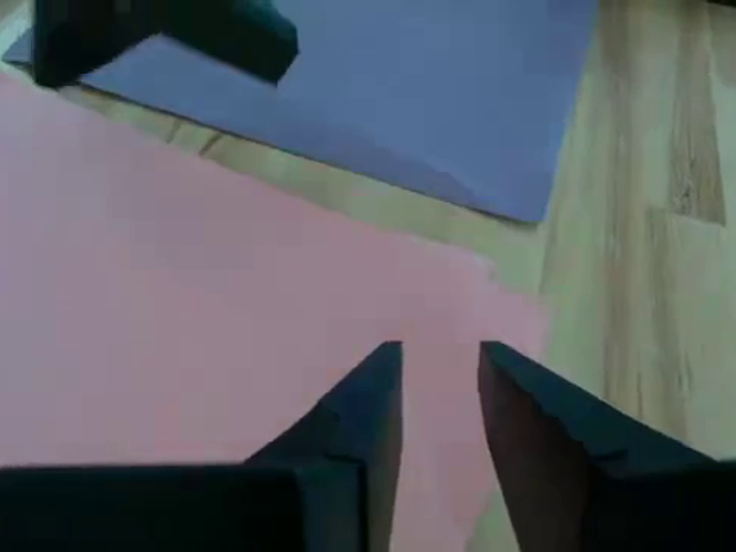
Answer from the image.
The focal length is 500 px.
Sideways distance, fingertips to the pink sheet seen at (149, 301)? 11.7cm left.
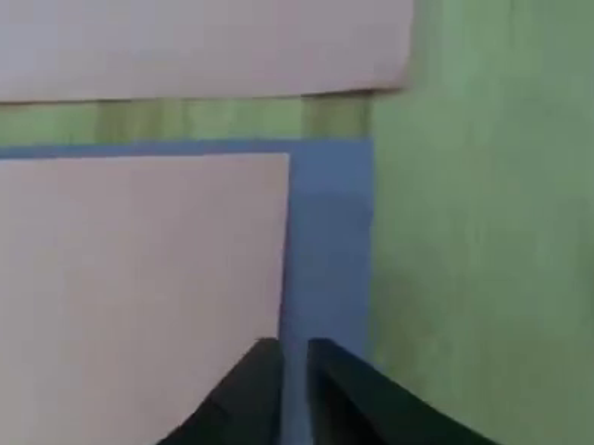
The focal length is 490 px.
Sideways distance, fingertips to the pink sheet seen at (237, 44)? 1.6cm left.
